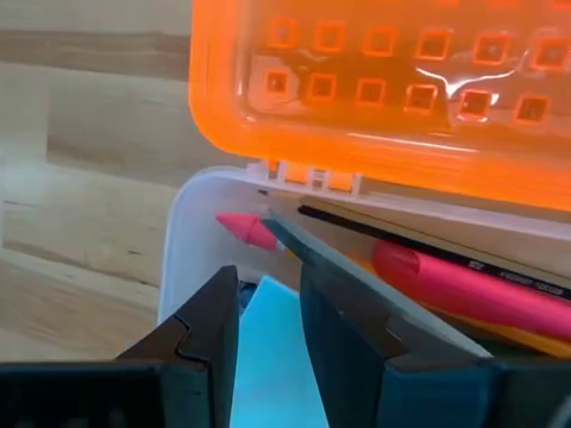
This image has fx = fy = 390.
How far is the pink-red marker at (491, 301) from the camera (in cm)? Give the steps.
Physical size ≈ 1.6 cm
Edges: (485, 322), (499, 280)
Size in pixels = √((499 - 485)² + (322 - 280)²) = 44 px
Depth = focal length · physical size / size in pixels = 390 · 1.6 / 44 = 14.2 cm
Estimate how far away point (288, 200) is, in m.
0.152
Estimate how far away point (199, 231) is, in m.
0.162
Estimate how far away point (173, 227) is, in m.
0.164
